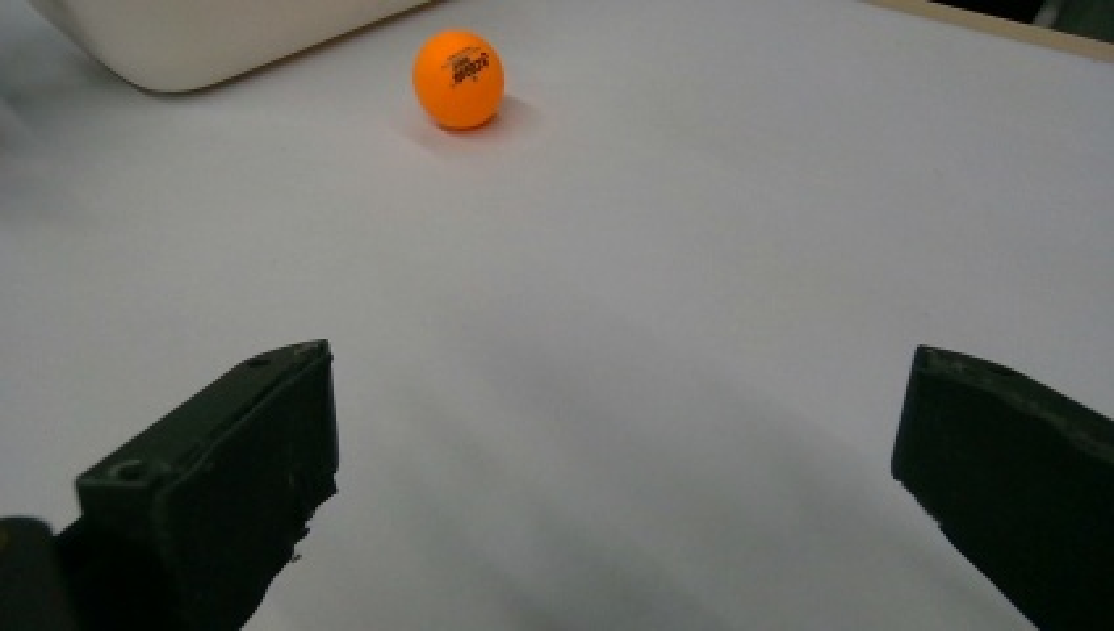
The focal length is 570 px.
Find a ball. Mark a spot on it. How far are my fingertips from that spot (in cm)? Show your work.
Where the fingertips would meet: at (600, 359), depth ≈ 11.2 cm
Ball: at (458, 77), depth ≈ 23.4 cm
Ahead = object depth - fingertip depth = 23.4 - 11.2 = 12.2 cm
Right of the fingertips ≈ -4.9 cm
Down from the fingertips ≈ -10.7 cm
Total distance = √(ahead² + right² + down²) = √(12.2² + (-4.9)² + (-10.7)²) = 17.0 cm
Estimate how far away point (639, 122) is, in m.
0.261
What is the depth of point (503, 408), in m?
0.163
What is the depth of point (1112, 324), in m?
0.176
